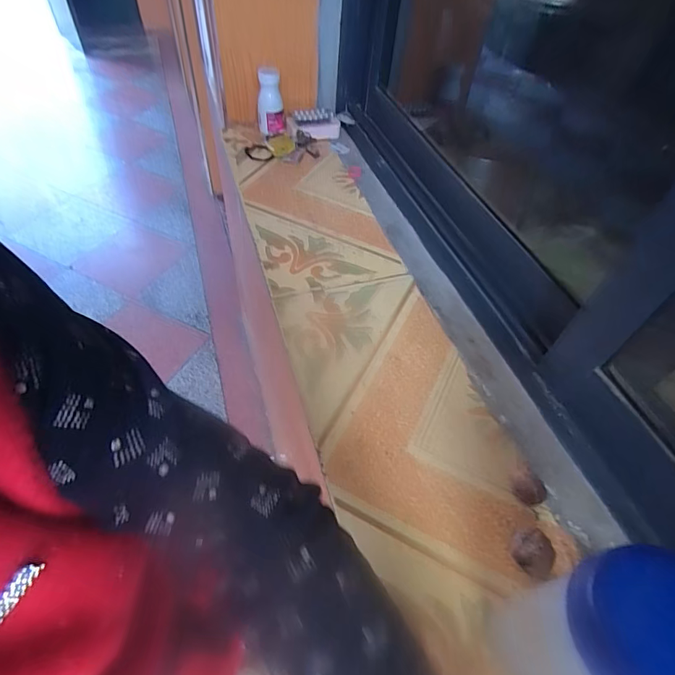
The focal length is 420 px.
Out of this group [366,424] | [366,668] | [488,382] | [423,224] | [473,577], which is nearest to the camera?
[366,668]

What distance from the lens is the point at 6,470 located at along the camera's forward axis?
0.525 ft

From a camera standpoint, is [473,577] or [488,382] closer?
[473,577]

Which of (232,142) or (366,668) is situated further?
(232,142)

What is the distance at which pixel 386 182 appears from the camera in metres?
0.787

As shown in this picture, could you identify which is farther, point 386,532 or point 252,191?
point 252,191

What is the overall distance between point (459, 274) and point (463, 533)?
1.173ft

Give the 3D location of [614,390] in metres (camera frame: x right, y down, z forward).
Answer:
(0.263, 0.051, 0.399)

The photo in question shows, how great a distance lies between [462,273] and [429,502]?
337 mm

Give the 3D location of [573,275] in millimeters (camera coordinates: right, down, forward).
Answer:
(377, -99, 673)

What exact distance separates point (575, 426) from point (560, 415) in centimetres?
2.0

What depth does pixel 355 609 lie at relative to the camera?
0.733 ft

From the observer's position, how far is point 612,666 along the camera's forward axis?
213 mm

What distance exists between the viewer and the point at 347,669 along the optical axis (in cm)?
21.1

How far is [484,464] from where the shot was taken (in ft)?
1.439

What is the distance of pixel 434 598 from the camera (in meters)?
0.364

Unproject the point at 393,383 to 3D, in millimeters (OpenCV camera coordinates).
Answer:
(66, 54, 496)

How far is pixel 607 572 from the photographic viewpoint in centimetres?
22.9

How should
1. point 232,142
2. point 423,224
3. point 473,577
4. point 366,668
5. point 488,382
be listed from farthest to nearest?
point 232,142 > point 423,224 > point 488,382 > point 473,577 > point 366,668

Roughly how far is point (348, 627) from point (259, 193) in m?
0.671

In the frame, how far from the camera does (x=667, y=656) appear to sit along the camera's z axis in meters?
0.203

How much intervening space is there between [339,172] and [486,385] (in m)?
0.510

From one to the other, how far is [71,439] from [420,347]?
418 mm
